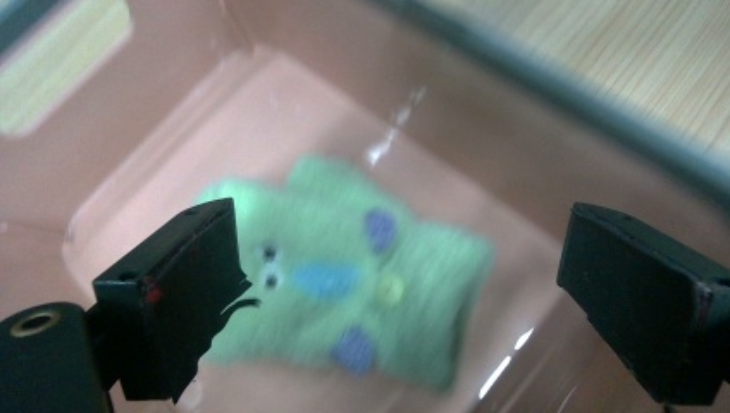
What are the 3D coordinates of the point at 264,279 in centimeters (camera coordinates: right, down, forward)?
(-3.7, 2.7, 13.8)

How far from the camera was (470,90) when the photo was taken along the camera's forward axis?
131 millimetres

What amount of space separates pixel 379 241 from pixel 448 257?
2.6cm

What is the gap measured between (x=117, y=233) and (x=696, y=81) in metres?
0.312

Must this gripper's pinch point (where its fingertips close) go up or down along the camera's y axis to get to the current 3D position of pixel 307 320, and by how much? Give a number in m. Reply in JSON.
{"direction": "down", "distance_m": 0.034}

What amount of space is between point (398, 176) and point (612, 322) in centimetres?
12.6

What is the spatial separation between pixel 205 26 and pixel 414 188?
0.150 metres

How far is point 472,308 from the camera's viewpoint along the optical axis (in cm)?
16.6

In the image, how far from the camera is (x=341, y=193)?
15.1cm

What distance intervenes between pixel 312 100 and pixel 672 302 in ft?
0.617

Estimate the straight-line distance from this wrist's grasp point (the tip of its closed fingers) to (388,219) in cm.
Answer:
3.3

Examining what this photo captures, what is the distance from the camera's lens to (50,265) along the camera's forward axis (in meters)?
0.193

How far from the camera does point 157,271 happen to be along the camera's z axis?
6.4cm

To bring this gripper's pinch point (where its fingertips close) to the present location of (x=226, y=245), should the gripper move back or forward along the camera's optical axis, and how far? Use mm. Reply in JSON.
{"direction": "back", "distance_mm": 27}

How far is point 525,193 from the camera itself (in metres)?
0.156

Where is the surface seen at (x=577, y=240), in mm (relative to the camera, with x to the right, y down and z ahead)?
(50, 8, 87)

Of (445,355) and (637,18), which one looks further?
(637,18)

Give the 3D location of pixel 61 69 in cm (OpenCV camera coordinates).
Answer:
(-14.0, -6.3, 17.1)

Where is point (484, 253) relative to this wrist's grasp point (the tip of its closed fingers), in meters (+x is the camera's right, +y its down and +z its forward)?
(0.034, 0.010, 0.024)

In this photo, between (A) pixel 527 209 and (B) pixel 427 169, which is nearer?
(A) pixel 527 209

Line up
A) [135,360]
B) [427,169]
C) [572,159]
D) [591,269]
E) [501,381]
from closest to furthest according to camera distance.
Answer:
[135,360], [591,269], [572,159], [501,381], [427,169]

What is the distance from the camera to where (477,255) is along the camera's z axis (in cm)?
13.6

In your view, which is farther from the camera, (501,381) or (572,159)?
(501,381)

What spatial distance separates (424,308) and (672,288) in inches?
3.20

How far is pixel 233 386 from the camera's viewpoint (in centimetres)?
17.5

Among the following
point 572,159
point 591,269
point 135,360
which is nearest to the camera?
point 135,360

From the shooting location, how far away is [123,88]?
196mm
